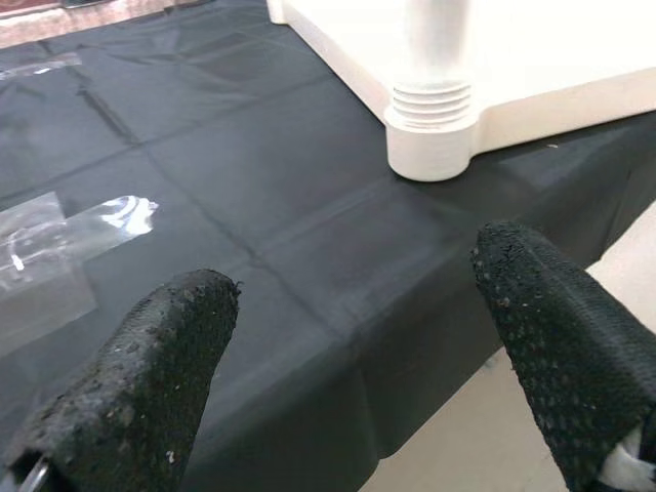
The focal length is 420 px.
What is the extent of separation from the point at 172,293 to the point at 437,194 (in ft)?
0.743

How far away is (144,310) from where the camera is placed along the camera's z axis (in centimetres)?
7.3

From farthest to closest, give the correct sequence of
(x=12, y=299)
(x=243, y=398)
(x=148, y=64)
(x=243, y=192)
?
(x=148, y=64) → (x=243, y=192) → (x=12, y=299) → (x=243, y=398)

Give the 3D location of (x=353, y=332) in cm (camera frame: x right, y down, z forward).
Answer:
(1.0, 4.4, 21.2)

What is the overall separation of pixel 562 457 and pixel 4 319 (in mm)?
268

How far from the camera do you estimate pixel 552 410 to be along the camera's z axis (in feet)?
0.228

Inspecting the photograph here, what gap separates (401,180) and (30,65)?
0.531 m

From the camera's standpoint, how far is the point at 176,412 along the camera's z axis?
0.070 m

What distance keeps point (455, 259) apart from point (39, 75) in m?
0.556

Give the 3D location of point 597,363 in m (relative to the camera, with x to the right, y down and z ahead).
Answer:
(0.039, 0.017, 0.061)

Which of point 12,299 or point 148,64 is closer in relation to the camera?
point 12,299

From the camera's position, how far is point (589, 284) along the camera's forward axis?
0.240 feet

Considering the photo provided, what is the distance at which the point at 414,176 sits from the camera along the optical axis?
0.935ft

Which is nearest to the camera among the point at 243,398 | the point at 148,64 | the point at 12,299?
the point at 243,398

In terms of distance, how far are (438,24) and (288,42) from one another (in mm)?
343

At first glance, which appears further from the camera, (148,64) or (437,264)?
(148,64)

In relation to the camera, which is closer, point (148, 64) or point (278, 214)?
point (278, 214)

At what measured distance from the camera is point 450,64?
0.246 metres

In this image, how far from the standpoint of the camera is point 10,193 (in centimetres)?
31.8

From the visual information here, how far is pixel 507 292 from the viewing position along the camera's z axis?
0.083m

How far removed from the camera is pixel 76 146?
371mm

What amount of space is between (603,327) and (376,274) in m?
0.171

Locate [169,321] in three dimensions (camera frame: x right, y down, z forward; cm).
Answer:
(-2.8, 1.3, 7.1)
